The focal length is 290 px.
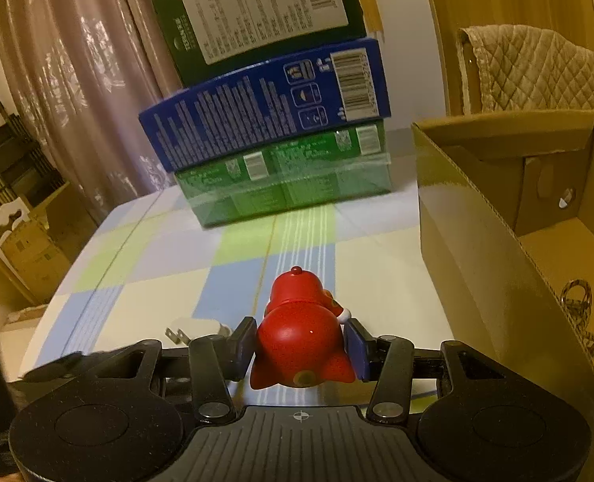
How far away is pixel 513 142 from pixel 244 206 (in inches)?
12.17

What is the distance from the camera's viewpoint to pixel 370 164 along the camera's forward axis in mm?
321

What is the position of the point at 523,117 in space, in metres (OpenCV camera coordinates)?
(0.173, -0.097, 0.164)

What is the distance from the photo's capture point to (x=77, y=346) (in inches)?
11.56

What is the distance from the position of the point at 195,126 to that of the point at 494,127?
0.30 m

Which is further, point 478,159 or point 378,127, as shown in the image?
point 378,127

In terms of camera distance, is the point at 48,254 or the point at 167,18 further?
the point at 48,254

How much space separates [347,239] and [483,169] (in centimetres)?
15.8

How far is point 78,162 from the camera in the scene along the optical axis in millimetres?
1344

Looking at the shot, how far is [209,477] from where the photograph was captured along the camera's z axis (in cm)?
3.6

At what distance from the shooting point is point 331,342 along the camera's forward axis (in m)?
0.12

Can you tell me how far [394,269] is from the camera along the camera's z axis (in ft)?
0.85

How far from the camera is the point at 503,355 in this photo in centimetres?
10.0

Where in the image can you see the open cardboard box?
[479, 233]

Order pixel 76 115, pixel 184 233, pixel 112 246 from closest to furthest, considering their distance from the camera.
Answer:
pixel 184 233 < pixel 112 246 < pixel 76 115

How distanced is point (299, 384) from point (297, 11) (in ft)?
1.00

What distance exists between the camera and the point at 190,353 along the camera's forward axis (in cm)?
8.4

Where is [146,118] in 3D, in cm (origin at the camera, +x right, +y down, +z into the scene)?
(-17.8, -14.8, 29.9)
